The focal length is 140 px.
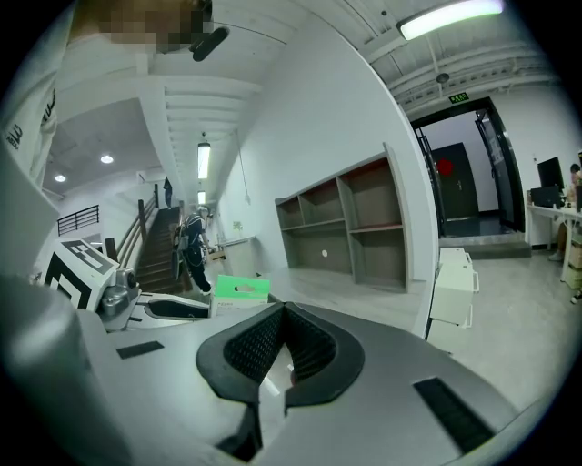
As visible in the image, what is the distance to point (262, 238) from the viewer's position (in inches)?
68.49

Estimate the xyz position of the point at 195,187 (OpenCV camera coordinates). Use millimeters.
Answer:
(-2582, -1249, 3210)

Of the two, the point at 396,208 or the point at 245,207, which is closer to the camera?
the point at 396,208

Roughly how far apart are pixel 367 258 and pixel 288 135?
107.4 centimetres

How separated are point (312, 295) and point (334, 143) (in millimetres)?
854

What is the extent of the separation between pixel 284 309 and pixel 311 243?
3.107ft

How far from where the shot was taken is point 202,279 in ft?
5.852

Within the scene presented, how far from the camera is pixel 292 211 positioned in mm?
1134

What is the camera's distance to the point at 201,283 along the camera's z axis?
177.8cm

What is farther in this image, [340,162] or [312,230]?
[312,230]

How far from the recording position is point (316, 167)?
0.850 metres

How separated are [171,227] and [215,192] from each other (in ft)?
6.321

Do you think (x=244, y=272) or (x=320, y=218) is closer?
(x=320, y=218)

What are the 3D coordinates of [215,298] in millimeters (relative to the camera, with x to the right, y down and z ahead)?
(-86, 76, 136)

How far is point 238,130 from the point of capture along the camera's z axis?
1747 millimetres

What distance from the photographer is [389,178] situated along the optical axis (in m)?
0.523

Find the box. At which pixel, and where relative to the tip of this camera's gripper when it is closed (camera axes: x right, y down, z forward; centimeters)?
(239, 294), offset (-5.3, 2.0, 4.3)

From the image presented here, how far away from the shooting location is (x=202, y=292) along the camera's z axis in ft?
5.961
